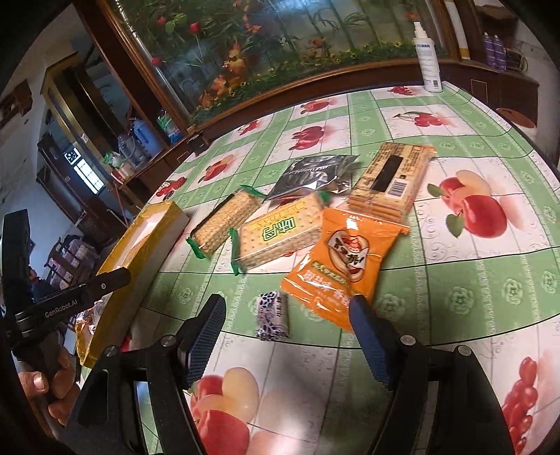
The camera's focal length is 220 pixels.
Q: Does point [177, 148] appear closer to the camera than point [297, 304] in this picture?
A: No.
Q: Which is nearer in depth, point [342, 324] or point [124, 228]?
A: Point [342, 324].
Q: How far does point [316, 89] lie from the point of view of this shot, in cm?
A: 94.6 centimetres.
Q: Where along the depth axis is point [182, 321], counting from the camera, in cm?
A: 19.6 centimetres.
Q: Give an estimate of the distance between point [316, 89] and point [182, 321]. (in cm)
A: 120.5 centimetres.
Q: How far off is point [170, 127] from whoever took this picture, in cm?
A: 125.6 centimetres.
Q: Based on this photo, what's the distance between point [124, 228] and point [177, 148], in cm?
A: 271.4 centimetres.
